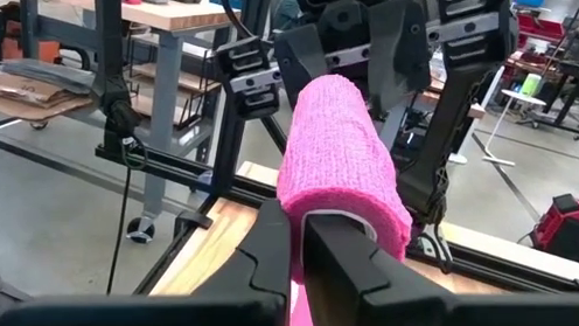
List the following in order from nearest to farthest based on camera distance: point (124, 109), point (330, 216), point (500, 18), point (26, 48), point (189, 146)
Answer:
point (330, 216), point (500, 18), point (124, 109), point (189, 146), point (26, 48)

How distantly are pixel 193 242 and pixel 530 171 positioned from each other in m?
4.081

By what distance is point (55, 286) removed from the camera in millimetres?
1354

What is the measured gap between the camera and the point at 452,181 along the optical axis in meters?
3.261

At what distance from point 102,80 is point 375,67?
63.6 cm

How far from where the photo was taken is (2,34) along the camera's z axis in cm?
246.4

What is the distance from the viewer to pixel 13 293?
521 millimetres

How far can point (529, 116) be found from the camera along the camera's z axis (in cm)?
522.8

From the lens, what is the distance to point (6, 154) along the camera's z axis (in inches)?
78.29

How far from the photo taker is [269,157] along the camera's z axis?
2738mm

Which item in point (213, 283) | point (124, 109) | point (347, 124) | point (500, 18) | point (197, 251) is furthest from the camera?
point (124, 109)

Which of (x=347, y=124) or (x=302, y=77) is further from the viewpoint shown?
(x=302, y=77)

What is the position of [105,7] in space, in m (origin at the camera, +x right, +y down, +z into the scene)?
(-0.311, -0.263, 0.605)

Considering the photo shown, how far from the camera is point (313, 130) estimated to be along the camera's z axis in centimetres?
12.0

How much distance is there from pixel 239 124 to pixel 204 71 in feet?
4.057

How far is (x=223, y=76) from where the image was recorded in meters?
0.271

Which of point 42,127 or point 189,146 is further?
point 42,127

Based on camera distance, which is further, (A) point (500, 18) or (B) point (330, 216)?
(A) point (500, 18)

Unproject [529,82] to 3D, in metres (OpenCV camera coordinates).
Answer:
(2.543, -0.861, 4.234)

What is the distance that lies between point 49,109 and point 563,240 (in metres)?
2.937

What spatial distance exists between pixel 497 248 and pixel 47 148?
2.315 metres

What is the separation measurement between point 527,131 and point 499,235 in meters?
3.218

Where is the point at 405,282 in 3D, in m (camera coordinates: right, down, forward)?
(0.019, 0.020, 0.064)
